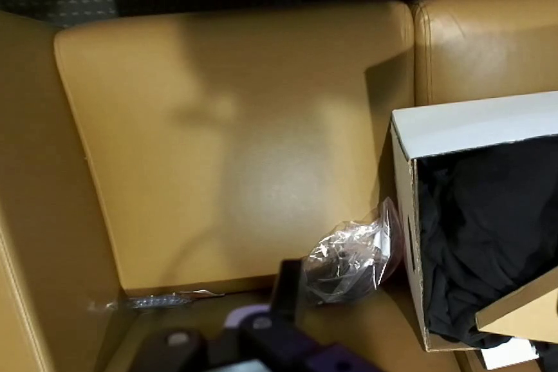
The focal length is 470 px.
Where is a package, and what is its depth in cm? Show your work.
Location: (354, 258)
Edges: (337, 225), (373, 290)
Span in pixels = sqrt((373 - 337)**2 + (290 - 225)**2) = 74 px
Physical span ~ 13.8 cm
Depth = focal length * physical span / span in pixels = 470 * 13.8 / 74 = 87.6 cm
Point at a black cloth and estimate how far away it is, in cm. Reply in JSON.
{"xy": [522, 201], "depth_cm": 55.6}
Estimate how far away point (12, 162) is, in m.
0.611
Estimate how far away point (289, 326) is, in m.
0.116
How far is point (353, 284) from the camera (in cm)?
86.0
